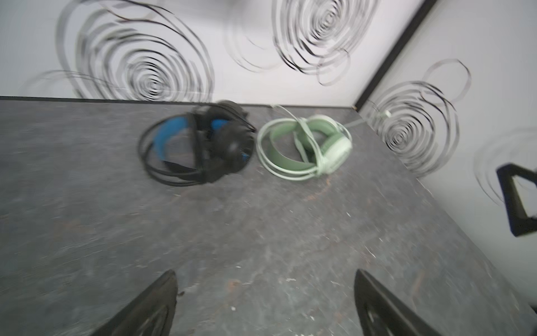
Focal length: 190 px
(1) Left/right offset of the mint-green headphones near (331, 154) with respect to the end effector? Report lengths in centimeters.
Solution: 15.2 cm right
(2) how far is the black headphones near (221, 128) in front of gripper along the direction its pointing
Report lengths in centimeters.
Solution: roughly 28.8 cm
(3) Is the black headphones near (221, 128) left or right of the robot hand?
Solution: left
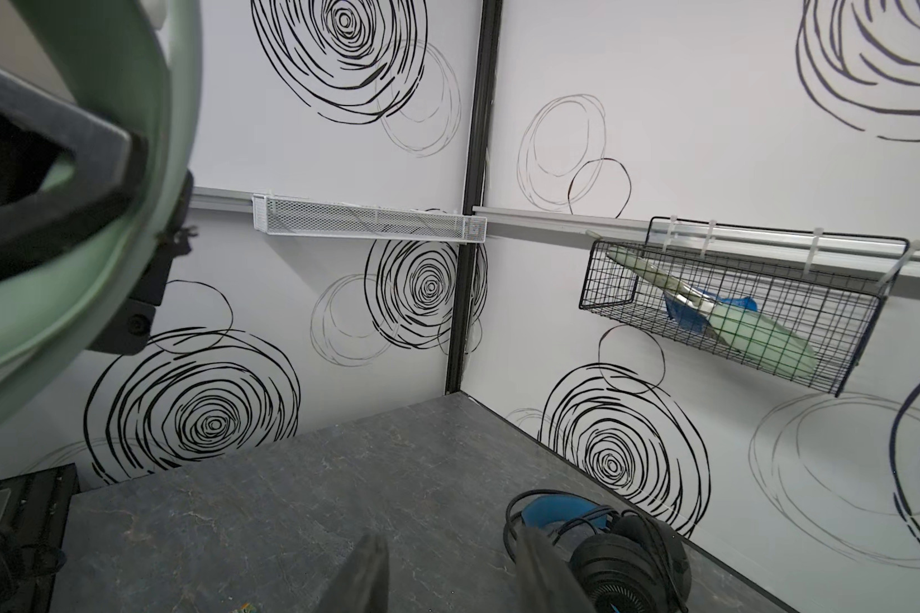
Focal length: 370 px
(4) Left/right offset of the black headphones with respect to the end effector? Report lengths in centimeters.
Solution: 18.8 cm right
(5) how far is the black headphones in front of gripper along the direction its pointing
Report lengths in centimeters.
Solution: roughly 18.3 cm
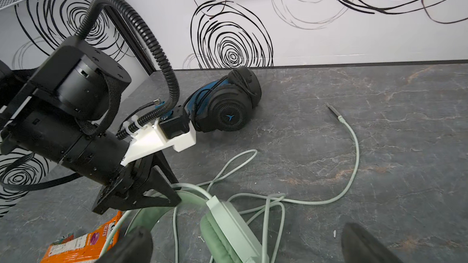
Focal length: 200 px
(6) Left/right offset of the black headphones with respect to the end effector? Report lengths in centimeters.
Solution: 5.2 cm left
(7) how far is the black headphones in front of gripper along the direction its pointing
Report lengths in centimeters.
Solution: roughly 32.7 cm
